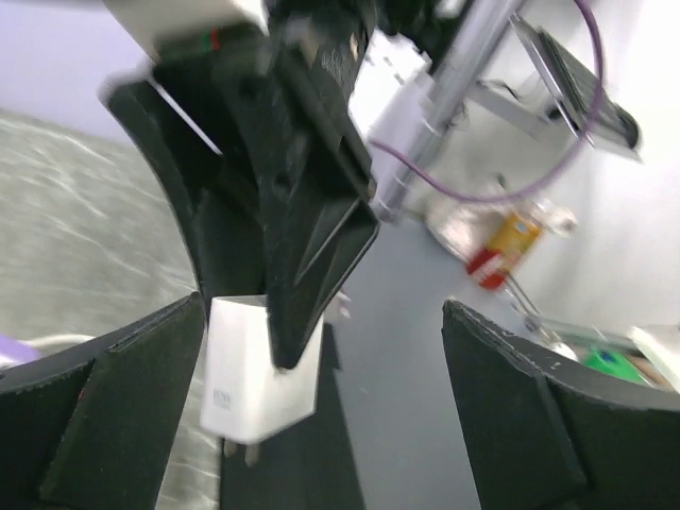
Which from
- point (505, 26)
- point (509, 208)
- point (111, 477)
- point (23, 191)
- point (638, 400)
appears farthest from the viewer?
point (509, 208)

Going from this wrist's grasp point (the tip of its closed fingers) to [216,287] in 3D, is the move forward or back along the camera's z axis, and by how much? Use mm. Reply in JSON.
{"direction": "forward", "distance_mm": 37}

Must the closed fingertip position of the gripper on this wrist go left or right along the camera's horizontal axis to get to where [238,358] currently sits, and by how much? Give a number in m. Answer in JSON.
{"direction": "left", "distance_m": 0.035}

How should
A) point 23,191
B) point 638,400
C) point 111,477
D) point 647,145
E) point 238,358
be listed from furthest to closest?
1. point 647,145
2. point 23,191
3. point 238,358
4. point 111,477
5. point 638,400

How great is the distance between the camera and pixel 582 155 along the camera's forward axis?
0.973m

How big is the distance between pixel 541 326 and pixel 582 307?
0.767 metres

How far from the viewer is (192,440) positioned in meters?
0.321

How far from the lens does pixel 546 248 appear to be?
114.1 cm

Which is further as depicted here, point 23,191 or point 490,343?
point 23,191

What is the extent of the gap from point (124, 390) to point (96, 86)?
62.4 centimetres

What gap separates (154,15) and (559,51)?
1.750ft

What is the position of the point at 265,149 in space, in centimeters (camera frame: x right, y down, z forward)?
(-2.5, -3.7, 14.3)

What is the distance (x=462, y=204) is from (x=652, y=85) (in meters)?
0.534

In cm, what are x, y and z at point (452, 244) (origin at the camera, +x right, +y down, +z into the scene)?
(21.3, -2.4, 77.9)

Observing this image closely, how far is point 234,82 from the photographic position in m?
0.128

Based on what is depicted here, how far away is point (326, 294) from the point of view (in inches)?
7.41

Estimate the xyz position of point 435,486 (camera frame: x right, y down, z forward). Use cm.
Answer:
(8.9, 21.1, 38.0)

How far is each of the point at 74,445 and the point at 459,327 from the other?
0.332 feet

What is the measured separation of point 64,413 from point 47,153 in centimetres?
56.5

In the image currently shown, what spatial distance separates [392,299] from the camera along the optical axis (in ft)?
1.940

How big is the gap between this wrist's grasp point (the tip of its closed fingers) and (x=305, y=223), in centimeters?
3.9

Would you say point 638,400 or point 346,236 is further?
point 346,236

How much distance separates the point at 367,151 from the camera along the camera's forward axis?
0.188 metres

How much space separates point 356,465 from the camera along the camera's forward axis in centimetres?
36.1

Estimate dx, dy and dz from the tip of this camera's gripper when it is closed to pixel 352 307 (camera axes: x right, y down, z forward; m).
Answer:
(0.023, 0.046, 0.386)

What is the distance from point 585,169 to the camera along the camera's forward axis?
3.282 ft

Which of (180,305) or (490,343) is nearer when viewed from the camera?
(490,343)
